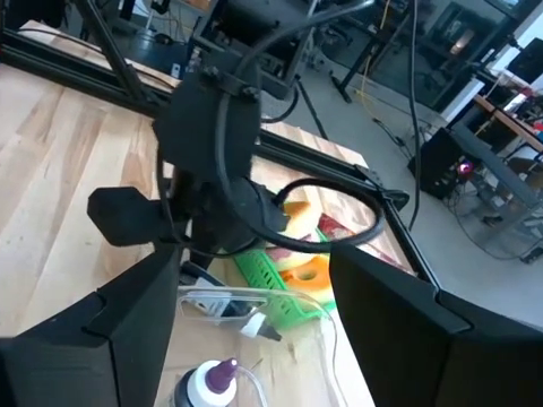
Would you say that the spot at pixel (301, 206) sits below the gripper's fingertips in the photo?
no
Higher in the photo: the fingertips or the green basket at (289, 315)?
the fingertips
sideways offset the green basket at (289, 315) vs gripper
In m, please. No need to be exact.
0.05 to the right
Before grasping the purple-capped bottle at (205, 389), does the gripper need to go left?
yes
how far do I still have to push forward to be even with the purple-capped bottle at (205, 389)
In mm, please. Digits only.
67
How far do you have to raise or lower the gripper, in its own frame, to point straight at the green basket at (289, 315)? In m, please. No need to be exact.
0.19 down
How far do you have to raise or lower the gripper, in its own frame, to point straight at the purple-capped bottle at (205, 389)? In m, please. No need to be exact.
0.12 down
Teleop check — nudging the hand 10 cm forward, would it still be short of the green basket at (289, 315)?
yes
